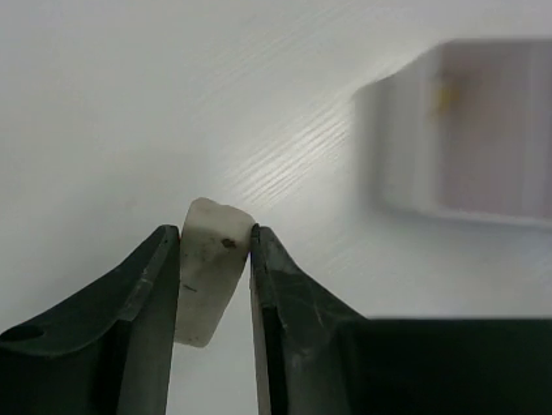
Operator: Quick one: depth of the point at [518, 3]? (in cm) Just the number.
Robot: 34.9
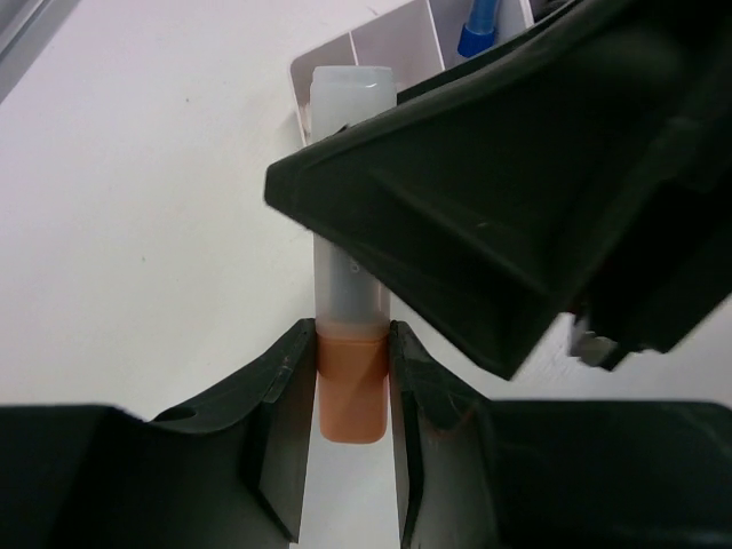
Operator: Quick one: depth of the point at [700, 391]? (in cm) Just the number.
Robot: 37.9
